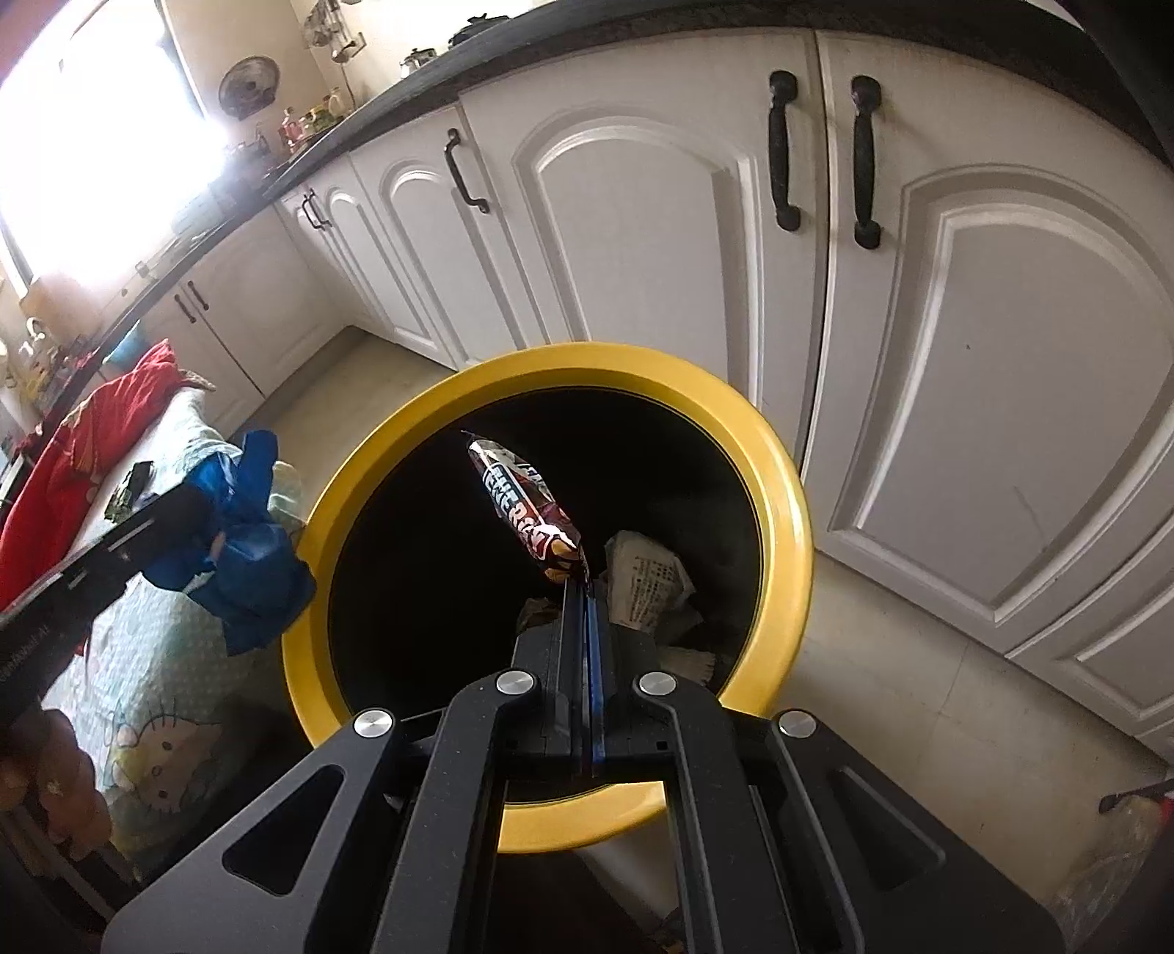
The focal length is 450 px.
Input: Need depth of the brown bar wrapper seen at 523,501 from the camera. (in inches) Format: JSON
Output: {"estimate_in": 5.1}
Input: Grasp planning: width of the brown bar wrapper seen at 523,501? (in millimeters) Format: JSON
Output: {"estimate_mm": 16}
